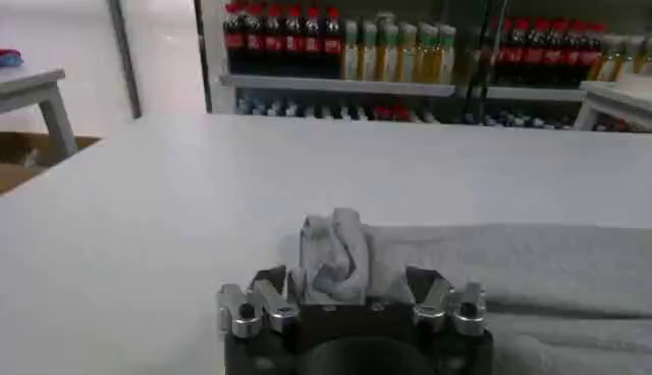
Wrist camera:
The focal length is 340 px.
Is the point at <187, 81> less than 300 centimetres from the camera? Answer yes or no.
Yes
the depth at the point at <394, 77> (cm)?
Around 127.7 centimetres
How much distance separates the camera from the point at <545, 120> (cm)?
Around 144.1 centimetres
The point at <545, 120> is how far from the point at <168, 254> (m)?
Around 1.632 metres
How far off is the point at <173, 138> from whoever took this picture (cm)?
Around 47.4 centimetres
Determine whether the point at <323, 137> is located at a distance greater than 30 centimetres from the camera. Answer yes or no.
Yes
